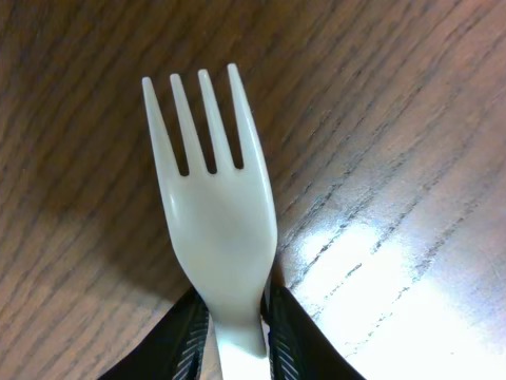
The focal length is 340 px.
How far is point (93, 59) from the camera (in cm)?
7.3
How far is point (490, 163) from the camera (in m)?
0.079
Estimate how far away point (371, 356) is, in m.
0.102
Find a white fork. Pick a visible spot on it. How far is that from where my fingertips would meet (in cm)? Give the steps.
Where the fingertips would meet: at (235, 314), depth ≈ 9.5 cm
White fork: at (219, 205), depth ≈ 8.0 cm
Ahead = object depth - fingertip depth = 8.0 - 9.5 = -1.5 cm
Right of the fingertips ≈ -0.4 cm
Down from the fingertips ≈ -3.1 cm
Total distance = sqrt(ahead^2 + right^2 + down^2) = sqrt((-1.5)^2 + (-0.4)^2 + (-3.1)^2) = 3.5 cm
